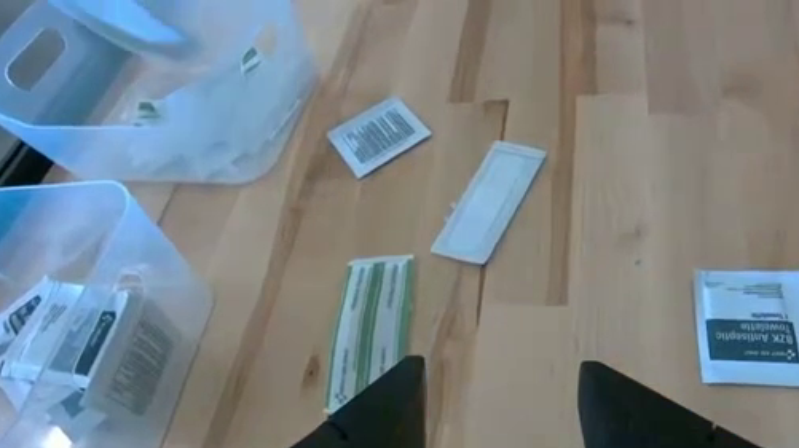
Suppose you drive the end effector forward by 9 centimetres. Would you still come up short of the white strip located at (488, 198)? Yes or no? yes
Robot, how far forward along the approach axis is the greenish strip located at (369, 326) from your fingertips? 153 millimetres
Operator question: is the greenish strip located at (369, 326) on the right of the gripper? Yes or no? no
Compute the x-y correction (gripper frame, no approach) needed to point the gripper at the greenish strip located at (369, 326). 59 millimetres to the left and 55 millimetres down
